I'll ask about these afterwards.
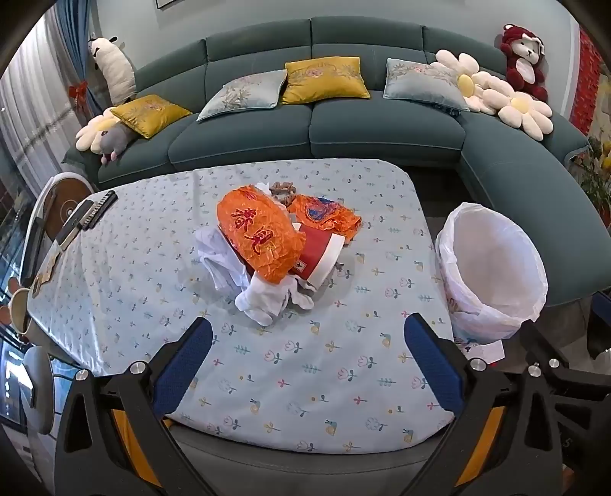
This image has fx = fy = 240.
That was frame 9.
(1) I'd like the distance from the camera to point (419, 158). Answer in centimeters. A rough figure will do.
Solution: 90
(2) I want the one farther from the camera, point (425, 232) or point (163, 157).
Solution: point (163, 157)
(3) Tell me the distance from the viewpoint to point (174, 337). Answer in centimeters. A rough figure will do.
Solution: 31
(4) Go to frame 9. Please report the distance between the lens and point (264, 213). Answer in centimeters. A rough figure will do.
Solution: 30
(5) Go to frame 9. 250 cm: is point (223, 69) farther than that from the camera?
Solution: no
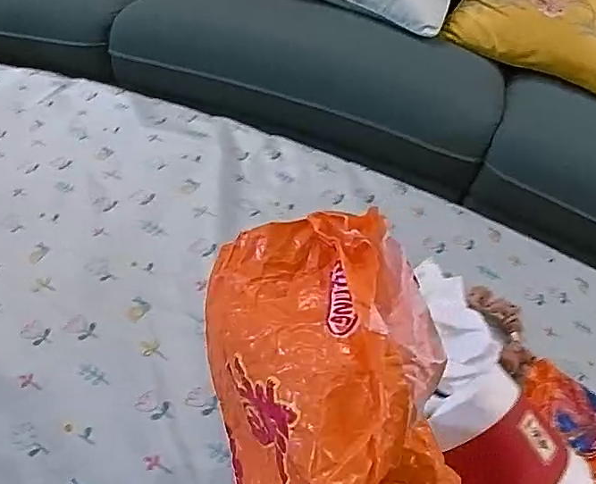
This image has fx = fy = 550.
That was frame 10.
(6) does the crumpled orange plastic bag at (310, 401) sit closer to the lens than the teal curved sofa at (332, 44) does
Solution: yes
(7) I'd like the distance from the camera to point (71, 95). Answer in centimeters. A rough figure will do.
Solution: 55
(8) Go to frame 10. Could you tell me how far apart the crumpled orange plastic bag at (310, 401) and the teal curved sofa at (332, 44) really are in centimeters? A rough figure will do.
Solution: 86
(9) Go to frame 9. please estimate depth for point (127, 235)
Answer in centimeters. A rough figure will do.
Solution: 48
